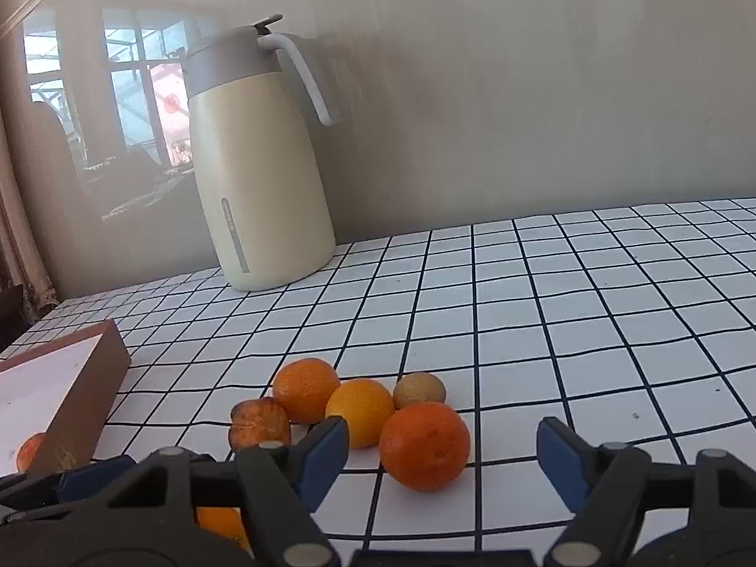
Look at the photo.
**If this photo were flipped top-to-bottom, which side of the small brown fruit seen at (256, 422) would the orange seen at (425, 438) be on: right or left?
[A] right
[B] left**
[A] right

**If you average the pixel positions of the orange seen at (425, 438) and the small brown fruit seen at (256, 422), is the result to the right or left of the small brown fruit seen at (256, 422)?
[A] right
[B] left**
[A] right

